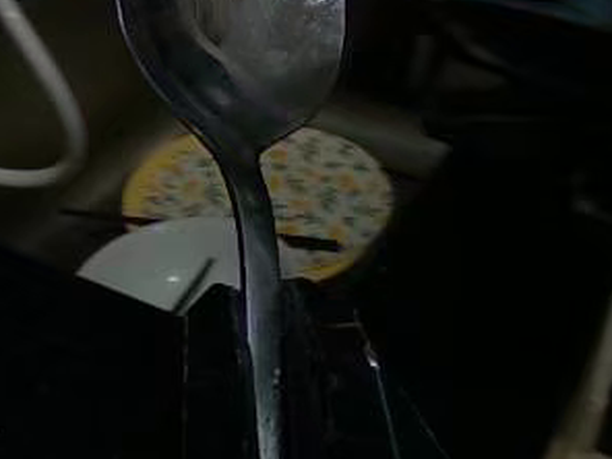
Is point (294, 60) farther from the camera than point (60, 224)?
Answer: nope
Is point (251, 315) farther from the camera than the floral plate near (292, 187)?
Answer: nope
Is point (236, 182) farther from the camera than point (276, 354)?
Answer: yep
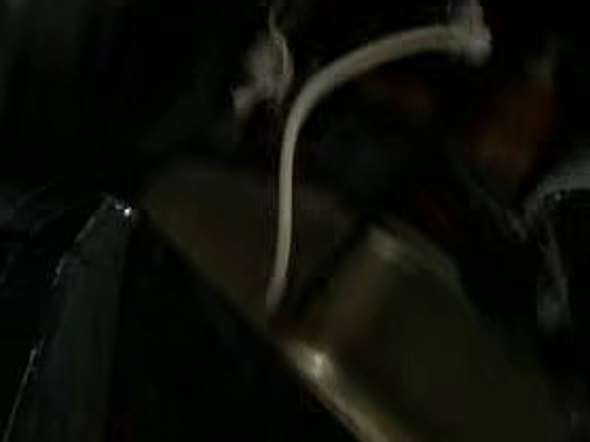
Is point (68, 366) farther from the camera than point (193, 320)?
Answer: nope
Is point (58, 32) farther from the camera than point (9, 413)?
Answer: yep
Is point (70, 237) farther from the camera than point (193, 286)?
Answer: nope
